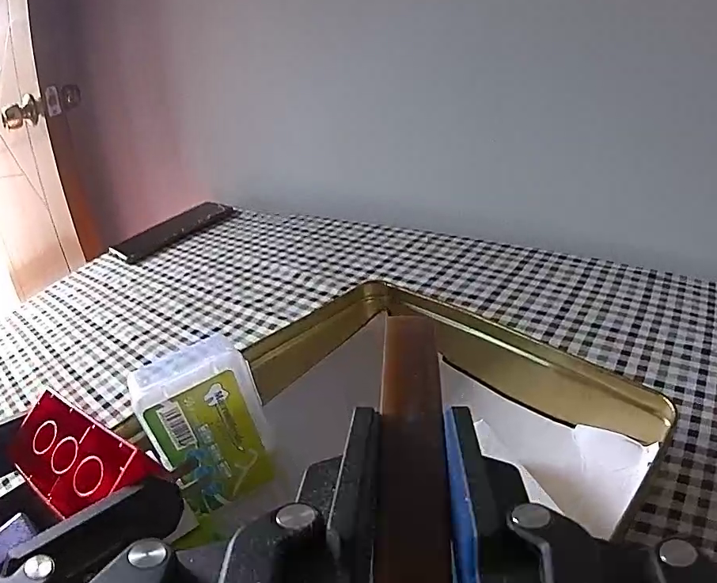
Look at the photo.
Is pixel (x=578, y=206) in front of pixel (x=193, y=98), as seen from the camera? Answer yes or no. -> yes
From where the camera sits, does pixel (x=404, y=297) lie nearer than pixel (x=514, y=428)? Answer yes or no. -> no
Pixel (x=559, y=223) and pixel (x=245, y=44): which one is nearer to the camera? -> Pixel (x=559, y=223) is closer.
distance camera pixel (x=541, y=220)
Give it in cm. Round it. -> Its depth is about 43 cm.
